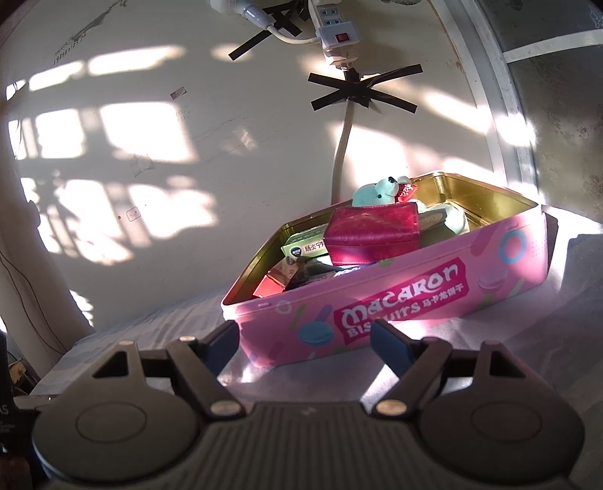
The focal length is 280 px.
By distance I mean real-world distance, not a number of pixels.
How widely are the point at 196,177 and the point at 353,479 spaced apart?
0.536 metres

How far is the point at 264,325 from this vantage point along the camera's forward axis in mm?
229

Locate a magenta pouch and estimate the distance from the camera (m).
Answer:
(373,236), 0.276 m

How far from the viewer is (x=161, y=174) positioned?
47.9cm

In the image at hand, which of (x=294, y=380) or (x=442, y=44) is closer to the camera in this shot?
(x=294, y=380)

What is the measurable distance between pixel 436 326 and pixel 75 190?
0.730 metres

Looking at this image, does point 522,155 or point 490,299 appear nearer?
point 490,299

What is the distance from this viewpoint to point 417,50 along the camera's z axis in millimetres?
409

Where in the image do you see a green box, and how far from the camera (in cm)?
(305,245), 35.4 cm

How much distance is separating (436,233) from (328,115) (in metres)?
0.301

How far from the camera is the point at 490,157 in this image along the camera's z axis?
487 millimetres

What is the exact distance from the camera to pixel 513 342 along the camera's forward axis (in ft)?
0.509

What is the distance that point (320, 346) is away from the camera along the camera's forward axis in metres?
0.230

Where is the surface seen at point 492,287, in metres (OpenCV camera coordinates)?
(0.149, 0.022, 0.192)

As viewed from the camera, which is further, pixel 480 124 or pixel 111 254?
pixel 111 254

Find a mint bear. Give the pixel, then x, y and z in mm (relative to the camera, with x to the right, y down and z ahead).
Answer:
[377, 192], at (105, -103, 413)

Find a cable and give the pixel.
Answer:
(341, 151)

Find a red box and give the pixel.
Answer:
(268,288)

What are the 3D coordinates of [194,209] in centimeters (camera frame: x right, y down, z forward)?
(-22.2, -9.7, 50.8)

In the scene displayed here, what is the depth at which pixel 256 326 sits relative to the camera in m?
0.231

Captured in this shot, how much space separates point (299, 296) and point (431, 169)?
1.413 ft

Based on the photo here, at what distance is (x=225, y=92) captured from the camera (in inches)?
17.02
